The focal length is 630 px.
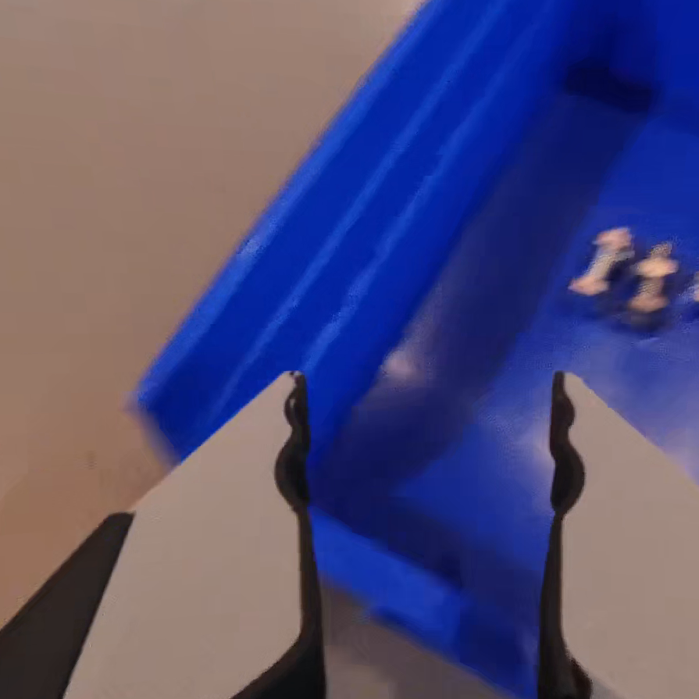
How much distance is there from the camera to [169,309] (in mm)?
300

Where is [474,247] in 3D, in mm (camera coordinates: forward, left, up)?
(286, -59, 43)

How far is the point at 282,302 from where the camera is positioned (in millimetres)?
199

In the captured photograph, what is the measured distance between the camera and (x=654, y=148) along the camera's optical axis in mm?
295

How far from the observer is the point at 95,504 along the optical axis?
0.857 feet

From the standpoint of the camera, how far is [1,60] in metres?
0.39

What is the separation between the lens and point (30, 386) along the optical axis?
29.2cm

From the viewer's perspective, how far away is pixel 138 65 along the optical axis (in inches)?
14.73

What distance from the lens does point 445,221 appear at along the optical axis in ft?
0.88

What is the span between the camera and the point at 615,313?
0.26 m
